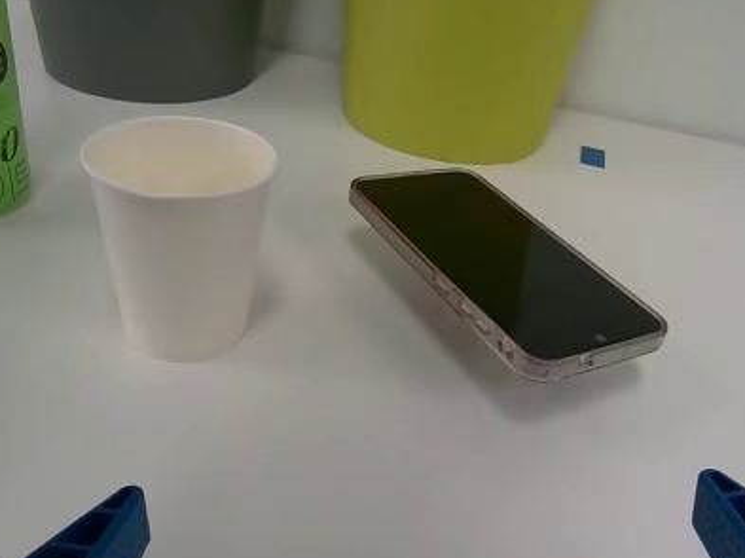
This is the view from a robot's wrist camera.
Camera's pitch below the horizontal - 33°
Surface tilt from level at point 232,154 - 79°
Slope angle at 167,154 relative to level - 78°
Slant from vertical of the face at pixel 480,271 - 89°
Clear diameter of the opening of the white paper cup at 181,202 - 7 centimeters
